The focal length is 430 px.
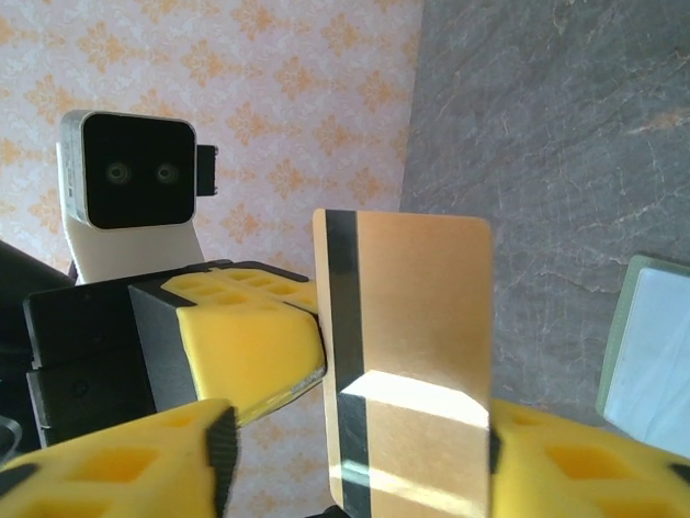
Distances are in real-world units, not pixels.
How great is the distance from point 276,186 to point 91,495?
0.582 metres

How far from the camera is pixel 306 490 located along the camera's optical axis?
2.441 feet

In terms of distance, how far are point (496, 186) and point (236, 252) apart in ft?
1.257

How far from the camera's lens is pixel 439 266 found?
0.071 meters

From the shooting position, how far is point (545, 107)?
1.089 ft

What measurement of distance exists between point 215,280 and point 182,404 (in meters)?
0.043

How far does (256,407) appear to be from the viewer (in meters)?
0.114

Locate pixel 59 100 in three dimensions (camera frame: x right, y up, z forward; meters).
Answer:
(-0.359, 0.200, 0.537)

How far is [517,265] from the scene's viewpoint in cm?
35.9

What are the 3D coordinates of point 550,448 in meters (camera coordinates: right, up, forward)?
(0.033, -0.030, 0.068)

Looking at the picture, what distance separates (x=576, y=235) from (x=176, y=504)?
30.3 centimetres

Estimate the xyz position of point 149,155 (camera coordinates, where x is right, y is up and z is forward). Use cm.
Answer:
(-7.5, 4.0, 16.4)

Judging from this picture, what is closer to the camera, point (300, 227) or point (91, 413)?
point (91, 413)

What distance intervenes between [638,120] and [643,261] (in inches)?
3.37

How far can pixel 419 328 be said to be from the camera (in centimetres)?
7.5

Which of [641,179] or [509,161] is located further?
[509,161]

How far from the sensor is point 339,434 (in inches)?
3.97

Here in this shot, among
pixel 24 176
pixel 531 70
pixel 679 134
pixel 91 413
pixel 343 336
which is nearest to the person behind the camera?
pixel 343 336

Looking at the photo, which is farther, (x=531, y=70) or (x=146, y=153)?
(x=531, y=70)

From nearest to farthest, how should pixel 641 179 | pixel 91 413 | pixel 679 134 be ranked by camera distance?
pixel 91 413
pixel 679 134
pixel 641 179

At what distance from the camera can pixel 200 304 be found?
0.402 ft

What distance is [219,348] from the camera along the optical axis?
11.4 centimetres
